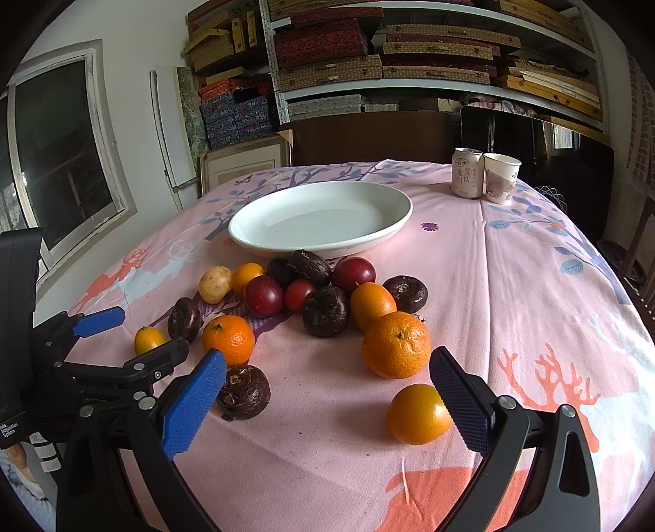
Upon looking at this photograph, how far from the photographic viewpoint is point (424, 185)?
46.1 cm

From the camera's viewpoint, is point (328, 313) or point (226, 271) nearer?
point (328, 313)

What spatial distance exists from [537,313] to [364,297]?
0.553 ft

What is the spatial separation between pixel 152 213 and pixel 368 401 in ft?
4.96

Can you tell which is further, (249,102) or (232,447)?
(249,102)

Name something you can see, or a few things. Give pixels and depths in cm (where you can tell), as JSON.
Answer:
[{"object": "water chestnut", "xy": [244, 391]}, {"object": "orange kumquat", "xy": [418, 413], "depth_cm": 11.4}, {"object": "drink can", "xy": [467, 173], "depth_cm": 37.3}, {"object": "paper cup", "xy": [501, 177], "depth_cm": 33.4}]

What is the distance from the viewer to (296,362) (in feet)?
0.61

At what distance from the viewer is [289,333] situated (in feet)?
0.70

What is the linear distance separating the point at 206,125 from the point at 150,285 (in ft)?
5.07

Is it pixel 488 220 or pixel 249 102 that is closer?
pixel 488 220

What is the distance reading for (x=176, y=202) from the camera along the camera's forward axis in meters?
1.30

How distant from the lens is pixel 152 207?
3.739 ft

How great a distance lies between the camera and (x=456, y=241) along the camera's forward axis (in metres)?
0.29

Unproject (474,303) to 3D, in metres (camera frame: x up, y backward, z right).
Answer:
(-0.022, -0.204, 0.133)

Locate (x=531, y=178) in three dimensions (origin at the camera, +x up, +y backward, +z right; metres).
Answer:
(0.478, -0.832, 0.958)

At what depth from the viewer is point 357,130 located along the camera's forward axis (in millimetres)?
1078

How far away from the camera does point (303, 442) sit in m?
0.13

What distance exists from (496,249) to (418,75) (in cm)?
109.1
